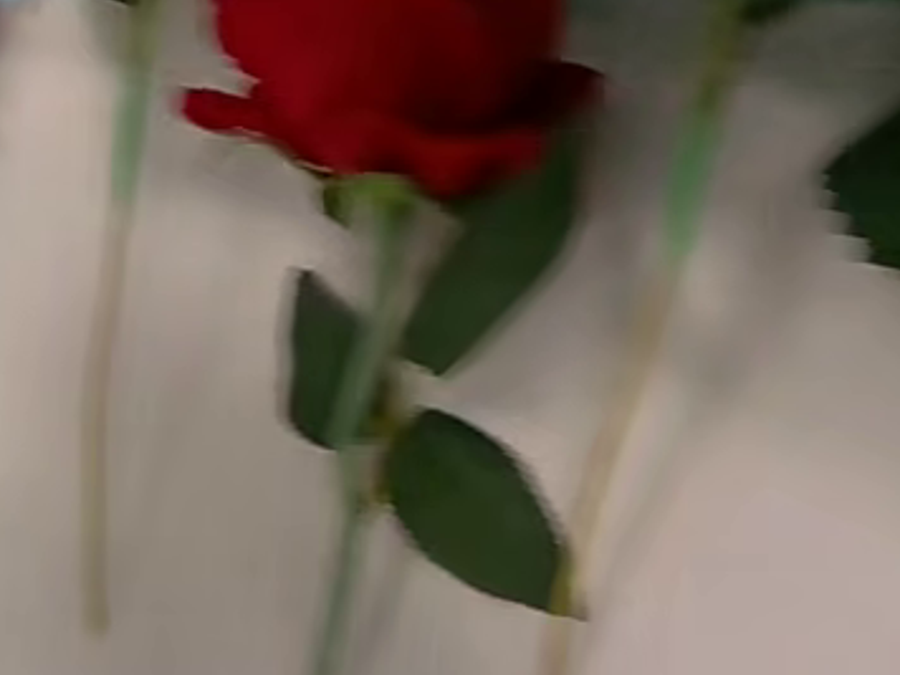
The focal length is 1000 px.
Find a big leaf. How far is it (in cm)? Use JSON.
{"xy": [461, 496], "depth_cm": 23.3}
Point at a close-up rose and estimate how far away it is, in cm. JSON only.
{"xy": [362, 24], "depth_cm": 19.0}
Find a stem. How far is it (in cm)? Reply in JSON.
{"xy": [691, 170], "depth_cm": 21.4}
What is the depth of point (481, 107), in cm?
20.5
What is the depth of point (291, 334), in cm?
26.3
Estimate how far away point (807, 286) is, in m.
0.199
